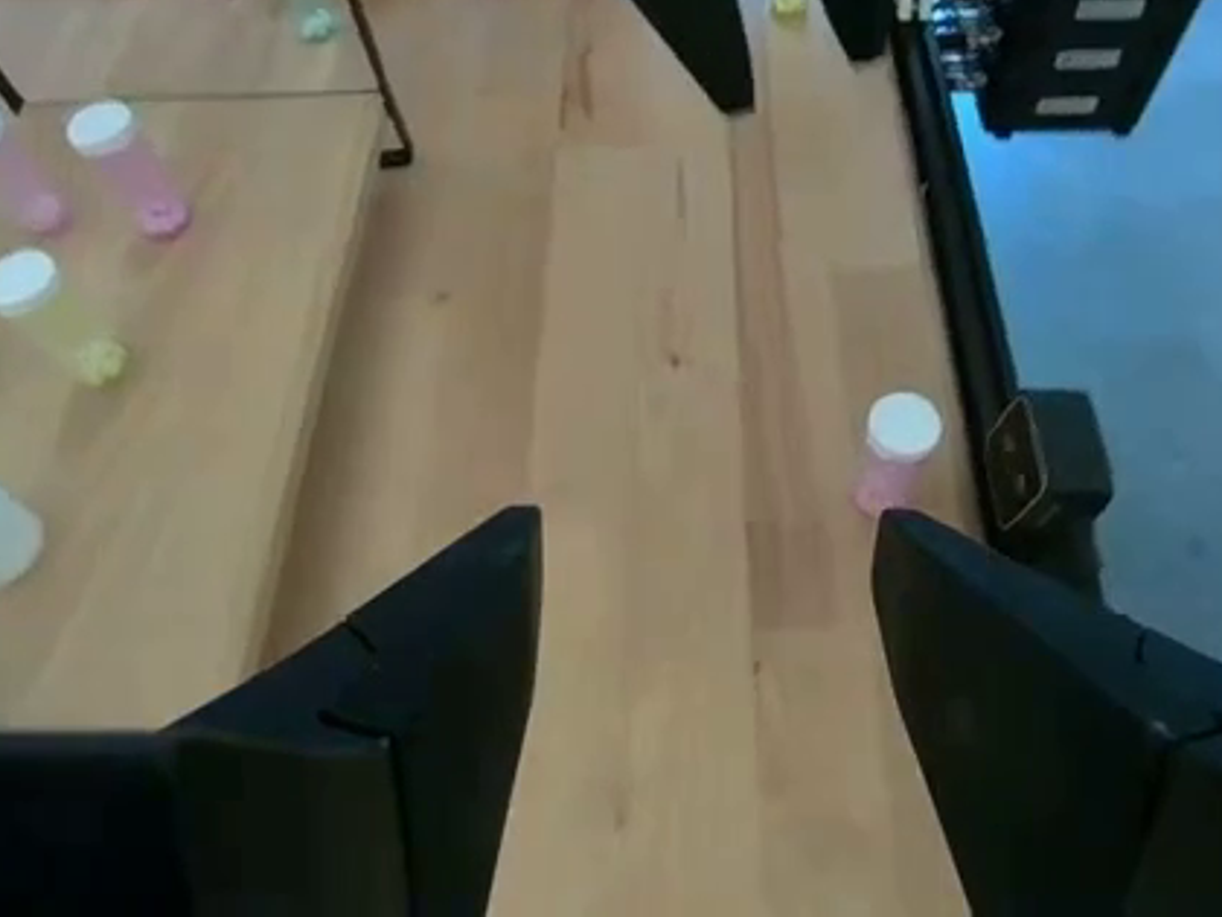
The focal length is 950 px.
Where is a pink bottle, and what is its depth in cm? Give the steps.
Position in the image: (100, 132)
Opposite edges: (85, 108), (185, 229)
Size in pixels = sqrt((185 - 85)**2 + (229 - 108)**2) = 157 px
Real size ~ 6.6 cm
Distance from the camera = focal length * real size / size in pixels = 950 * 6.6 / 157 = 39.9 cm
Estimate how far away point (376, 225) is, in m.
0.50
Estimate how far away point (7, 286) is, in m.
0.35
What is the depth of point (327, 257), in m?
0.43
